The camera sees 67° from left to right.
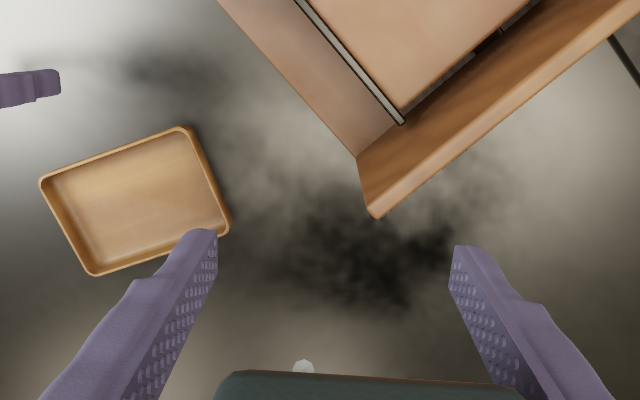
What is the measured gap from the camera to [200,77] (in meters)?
0.392

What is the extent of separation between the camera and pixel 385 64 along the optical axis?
32.8 centimetres

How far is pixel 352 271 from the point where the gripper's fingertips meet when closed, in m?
0.283

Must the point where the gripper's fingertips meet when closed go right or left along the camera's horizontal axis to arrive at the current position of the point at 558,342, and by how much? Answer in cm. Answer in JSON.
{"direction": "right", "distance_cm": 5.0}

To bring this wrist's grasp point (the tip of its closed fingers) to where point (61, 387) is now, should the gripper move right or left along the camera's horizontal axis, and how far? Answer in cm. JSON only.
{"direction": "left", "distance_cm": 5.3}

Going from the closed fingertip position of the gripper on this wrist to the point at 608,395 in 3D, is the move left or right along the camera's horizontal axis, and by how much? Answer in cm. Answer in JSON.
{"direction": "right", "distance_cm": 5.2}

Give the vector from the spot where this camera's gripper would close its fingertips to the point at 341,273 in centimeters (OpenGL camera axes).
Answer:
(1.5, -4.8, -27.9)

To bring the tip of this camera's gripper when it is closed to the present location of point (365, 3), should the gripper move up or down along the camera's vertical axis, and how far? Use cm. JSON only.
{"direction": "up", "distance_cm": 15.0}

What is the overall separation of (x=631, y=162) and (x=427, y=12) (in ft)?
0.765

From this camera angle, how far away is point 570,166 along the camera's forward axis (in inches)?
16.14

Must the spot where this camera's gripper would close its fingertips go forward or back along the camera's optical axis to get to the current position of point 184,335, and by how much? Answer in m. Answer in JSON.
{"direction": "back", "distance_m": 0.040}

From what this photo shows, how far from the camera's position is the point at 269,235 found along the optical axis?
436 mm

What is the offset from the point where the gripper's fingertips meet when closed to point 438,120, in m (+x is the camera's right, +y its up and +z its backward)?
(0.073, 0.073, -0.150)

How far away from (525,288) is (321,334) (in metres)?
0.198

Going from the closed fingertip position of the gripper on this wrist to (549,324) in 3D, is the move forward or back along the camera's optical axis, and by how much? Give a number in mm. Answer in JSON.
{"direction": "back", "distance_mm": 48}

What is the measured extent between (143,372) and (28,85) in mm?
273

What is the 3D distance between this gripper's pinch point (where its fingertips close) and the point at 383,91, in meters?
0.198

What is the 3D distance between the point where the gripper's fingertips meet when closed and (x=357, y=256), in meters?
0.277

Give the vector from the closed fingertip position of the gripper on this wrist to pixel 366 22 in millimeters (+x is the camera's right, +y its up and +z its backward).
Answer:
(26, 139, -152)

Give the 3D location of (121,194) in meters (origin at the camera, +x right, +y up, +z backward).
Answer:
(-0.175, 0.005, -0.422)
